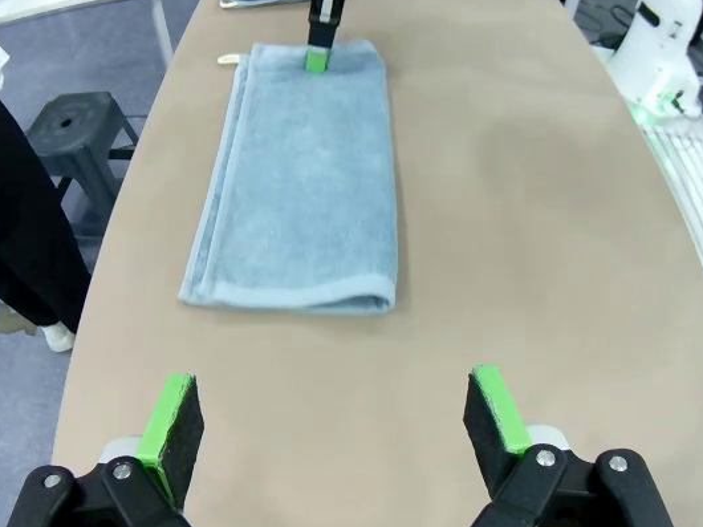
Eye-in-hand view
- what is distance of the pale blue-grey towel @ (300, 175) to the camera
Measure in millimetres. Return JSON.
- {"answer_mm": 451}
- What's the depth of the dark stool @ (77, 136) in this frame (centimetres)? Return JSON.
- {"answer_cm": 117.2}
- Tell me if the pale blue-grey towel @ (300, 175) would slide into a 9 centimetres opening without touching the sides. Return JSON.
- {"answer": false}
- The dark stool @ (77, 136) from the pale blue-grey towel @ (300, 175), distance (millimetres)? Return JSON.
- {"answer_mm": 1014}
